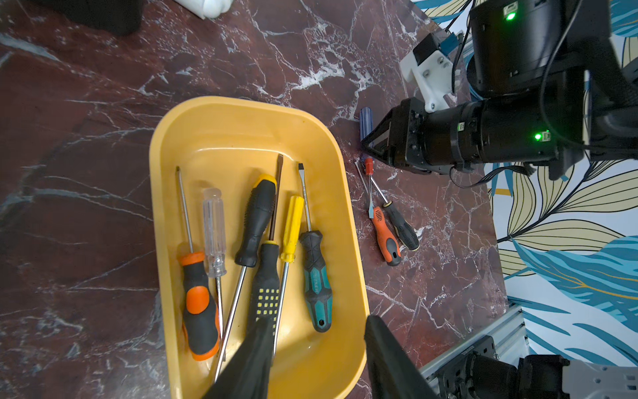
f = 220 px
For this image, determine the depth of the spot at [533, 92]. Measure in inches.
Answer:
The spot at [533, 92] sits 6.8 in from the camera.
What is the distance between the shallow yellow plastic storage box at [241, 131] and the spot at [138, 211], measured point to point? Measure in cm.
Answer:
The distance separating the shallow yellow plastic storage box at [241, 131] and the spot at [138, 211] is roughly 10.8 cm.
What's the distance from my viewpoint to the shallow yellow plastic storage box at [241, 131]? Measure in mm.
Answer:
Seen from the camera, the shallow yellow plastic storage box at [241, 131] lies at a depth of 217 mm.
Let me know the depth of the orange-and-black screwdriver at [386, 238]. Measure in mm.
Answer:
The camera is separated from the orange-and-black screwdriver at [386, 238] by 319 mm.
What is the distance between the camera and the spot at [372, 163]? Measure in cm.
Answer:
Measured from the camera, the spot at [372, 163] is 33.7 cm away.
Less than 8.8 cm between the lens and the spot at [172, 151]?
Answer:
no
